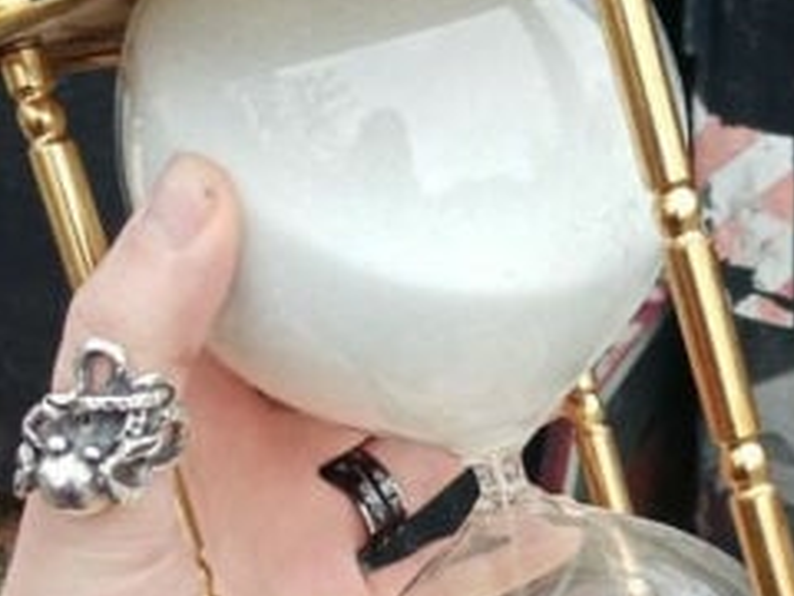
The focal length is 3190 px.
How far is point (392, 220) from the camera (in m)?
0.482
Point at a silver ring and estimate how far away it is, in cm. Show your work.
Pixel: (97, 435)
Edges: (14, 495), (167, 379)
Size in pixels = √((167 − 14)² + (495 − 379)²) = 192 px
Physical size ≈ 3.1 cm
Depth = focal length × physical size / size in pixels = 3190 × 3.1 / 192 = 51.5 cm
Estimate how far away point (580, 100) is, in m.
0.491
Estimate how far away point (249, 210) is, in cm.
48.7
